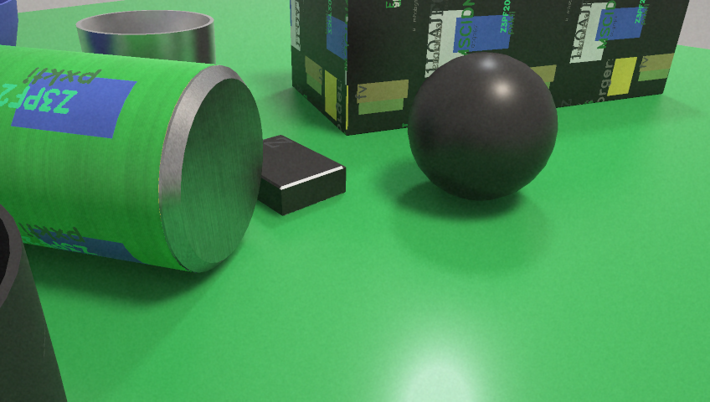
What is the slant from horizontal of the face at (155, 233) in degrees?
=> 81
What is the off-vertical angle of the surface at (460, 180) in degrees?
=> 26
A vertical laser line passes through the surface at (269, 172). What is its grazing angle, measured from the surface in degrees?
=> 90
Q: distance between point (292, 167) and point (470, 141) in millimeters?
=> 83
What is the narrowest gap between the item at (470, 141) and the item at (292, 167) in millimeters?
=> 31
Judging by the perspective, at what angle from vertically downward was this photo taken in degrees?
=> 62
